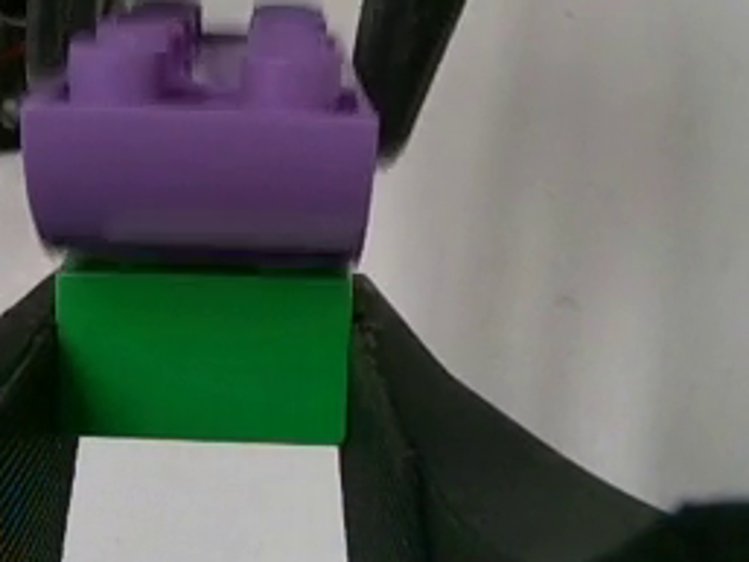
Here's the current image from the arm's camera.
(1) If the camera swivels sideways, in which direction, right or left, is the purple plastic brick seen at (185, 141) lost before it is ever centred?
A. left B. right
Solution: B
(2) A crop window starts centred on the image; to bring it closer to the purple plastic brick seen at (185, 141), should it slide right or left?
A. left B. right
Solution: A
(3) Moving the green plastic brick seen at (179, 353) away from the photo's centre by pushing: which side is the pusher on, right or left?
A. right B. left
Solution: A
